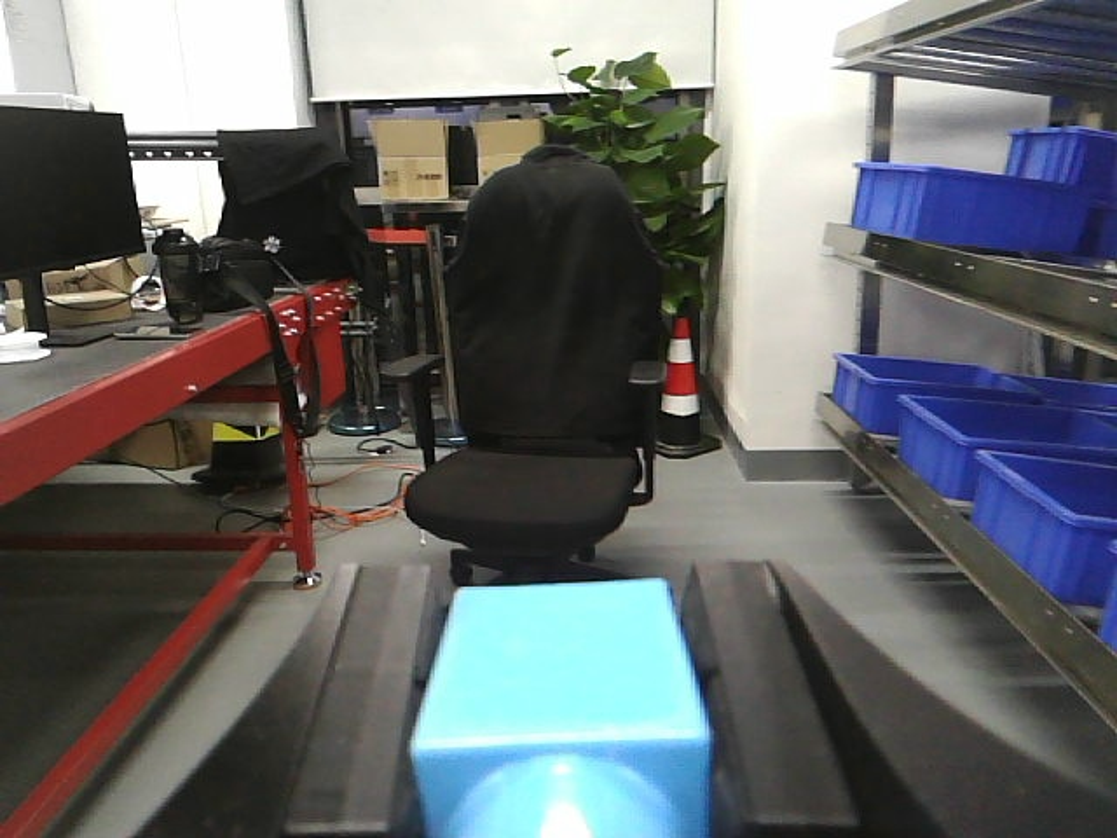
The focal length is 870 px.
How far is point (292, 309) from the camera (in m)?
2.168
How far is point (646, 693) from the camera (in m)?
0.083
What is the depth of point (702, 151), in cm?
300.8
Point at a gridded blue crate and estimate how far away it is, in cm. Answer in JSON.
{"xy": [1044, 510], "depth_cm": 146.3}
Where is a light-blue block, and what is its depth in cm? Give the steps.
Pixel: (564, 725)
Opposite edges: (421, 708), (704, 708)
Size in pixels = 704 - 421 = 283 px
Physical size ≈ 2.7 cm
Depth = focal length · physical size / size in pixels = 870 · 2.7 / 283 = 8.3 cm
